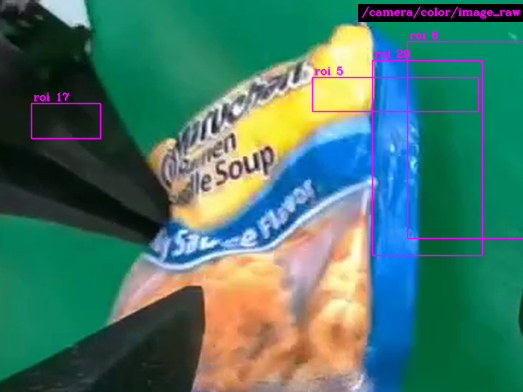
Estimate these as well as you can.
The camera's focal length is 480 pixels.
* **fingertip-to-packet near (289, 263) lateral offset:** 2.2 cm left.
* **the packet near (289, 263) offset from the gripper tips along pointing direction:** 2.6 cm.
